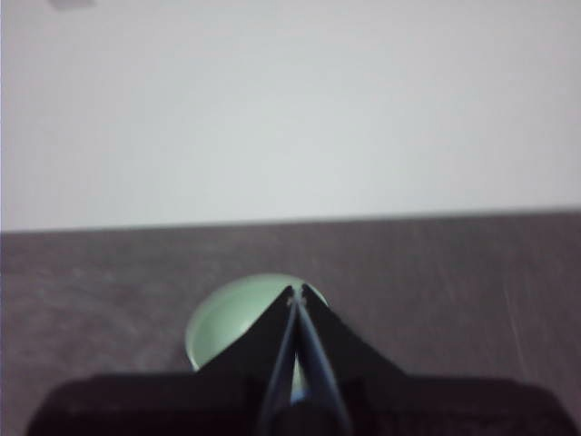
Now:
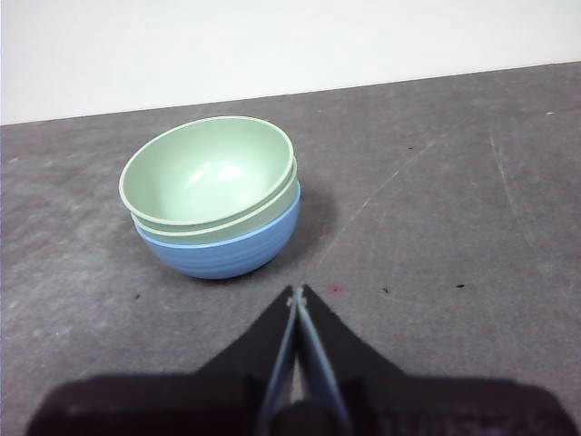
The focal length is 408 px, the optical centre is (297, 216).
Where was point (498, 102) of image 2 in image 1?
[512, 248]
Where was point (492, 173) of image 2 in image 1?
[506, 330]
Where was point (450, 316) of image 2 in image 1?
out of view
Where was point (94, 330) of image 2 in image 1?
out of view
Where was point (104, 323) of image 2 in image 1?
out of view
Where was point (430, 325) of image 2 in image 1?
out of view
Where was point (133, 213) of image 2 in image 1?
hidden
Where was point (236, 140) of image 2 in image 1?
hidden
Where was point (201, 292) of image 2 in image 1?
out of view
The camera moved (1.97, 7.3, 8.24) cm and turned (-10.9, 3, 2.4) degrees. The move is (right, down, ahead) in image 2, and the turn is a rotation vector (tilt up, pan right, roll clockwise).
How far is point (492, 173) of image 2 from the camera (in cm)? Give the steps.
In image 1: (506, 330)
Lens distortion: small
With the camera's turn undone = (506, 330) rotated by (10.9, -3, -2.4) degrees = (476, 240)
Shift in y = 240 - 173 = 67 px
Pixels from centre = 240 - 216 = 24 px
Depth = (focal length * move down - pixels from centre * move ahead) / shift = (408 * 7.3 - 24 * 8.24) / 67 = (2978.4 - 197.76) / 67 = 2780.64 / 67 = 41.5 cm
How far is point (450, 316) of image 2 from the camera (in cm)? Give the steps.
In image 1: out of view, so can't triangulate
Estimated depth ≈ 27.5 cm
